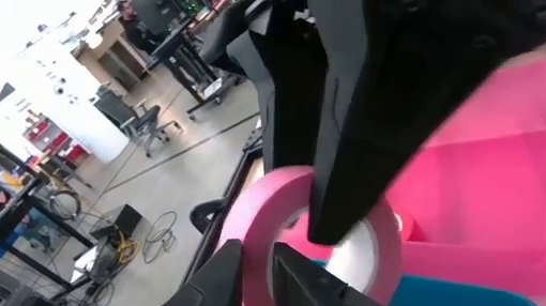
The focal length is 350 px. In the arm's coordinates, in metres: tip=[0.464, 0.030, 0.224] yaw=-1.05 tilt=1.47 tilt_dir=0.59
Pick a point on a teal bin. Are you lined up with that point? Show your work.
Teal bin: pixel (438, 304)
Where the gripper would land if lowered vertically: (257, 256)
Offset right in the image ≈ 0.047 m
Offset up in the image ≈ 0.082 m (measured parallel to the ground, though from here the point appears below the landing spot)
Image right, in the arm's axes = (cos(yaw), sin(yaw)) = (cos(-1.05), sin(-1.05)) = (0.498, -0.867)
Image up, in the arm's axes = (-sin(yaw), cos(yaw)) = (0.867, 0.498)
Move = offset right × image right + offset up × image up = 0.047 × (0.498, -0.867) + 0.082 × (0.867, 0.498) = (0.095, 0.000) m
Target = tip + move = (0.464, 0.030) + (0.095, 0.000) = (0.559, 0.030) m
Length of the move = √(0.095² + 0.000²) = 0.095 m
Lined up (within 0.02 m)? 0.095 ≥ 0.02, so no
